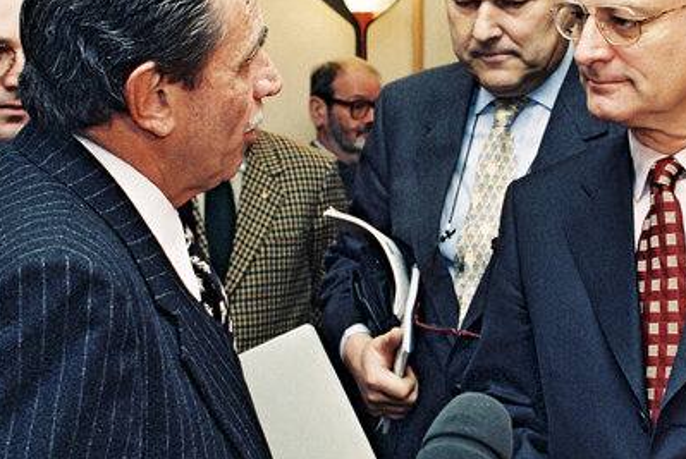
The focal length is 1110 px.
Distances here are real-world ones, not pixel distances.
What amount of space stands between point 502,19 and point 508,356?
70 centimetres

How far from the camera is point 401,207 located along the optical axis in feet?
7.32

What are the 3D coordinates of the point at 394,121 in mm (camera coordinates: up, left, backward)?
(226, -108, -2323)

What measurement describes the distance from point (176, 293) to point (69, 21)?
313mm

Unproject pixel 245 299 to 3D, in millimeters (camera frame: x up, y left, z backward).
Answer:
(-182, 252, -2878)

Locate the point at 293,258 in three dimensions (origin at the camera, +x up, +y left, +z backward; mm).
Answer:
(-78, 132, -2960)

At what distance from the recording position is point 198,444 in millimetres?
1057

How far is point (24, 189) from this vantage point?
1.08 m

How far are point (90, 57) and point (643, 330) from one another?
34.9 inches

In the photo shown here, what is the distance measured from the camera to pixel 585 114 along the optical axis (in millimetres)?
2099

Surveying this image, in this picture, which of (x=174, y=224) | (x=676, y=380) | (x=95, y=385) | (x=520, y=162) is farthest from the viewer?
(x=520, y=162)

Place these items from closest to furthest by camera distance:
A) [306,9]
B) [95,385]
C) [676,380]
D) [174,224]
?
[95,385], [174,224], [676,380], [306,9]

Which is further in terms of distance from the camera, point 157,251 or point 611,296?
point 611,296

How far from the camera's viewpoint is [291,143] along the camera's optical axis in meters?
3.15

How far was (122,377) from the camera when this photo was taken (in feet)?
3.21

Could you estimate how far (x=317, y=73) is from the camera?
4.74m

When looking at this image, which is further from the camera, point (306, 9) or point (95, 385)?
point (306, 9)

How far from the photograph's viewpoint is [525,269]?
1.73 metres

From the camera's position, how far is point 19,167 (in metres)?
1.12

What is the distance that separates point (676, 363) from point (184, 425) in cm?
77

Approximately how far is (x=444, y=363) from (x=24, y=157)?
117 centimetres

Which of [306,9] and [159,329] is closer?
[159,329]

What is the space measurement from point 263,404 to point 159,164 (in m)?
0.41
